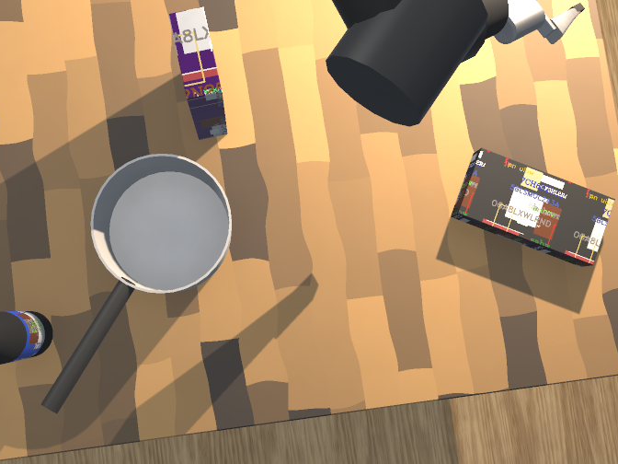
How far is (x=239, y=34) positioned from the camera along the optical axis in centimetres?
102.6

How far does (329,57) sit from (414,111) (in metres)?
0.087

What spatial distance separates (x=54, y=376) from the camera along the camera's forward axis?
37.81 inches

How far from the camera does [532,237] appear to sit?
3.247 ft

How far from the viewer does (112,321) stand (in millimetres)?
878

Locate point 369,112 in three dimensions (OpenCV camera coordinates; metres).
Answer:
(0.082, -0.163, 1.029)

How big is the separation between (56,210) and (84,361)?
0.757ft

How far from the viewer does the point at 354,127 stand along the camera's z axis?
1.025 meters

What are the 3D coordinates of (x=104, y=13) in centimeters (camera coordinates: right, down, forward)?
(-28.1, -30.0, 101.4)

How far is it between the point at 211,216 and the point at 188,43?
258mm

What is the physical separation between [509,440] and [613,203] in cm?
108.5

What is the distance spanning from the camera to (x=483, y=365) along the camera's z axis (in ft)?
3.302

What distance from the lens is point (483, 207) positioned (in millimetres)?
989

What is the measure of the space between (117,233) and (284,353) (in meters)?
0.272

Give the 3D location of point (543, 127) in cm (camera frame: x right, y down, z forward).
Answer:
(32.1, -14.4, 104.6)

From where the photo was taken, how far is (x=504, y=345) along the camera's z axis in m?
1.011

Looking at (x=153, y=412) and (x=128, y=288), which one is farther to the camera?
(x=153, y=412)

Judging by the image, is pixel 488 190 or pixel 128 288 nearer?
pixel 128 288

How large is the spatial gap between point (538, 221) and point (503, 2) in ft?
1.188

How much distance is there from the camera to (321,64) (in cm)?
103.1
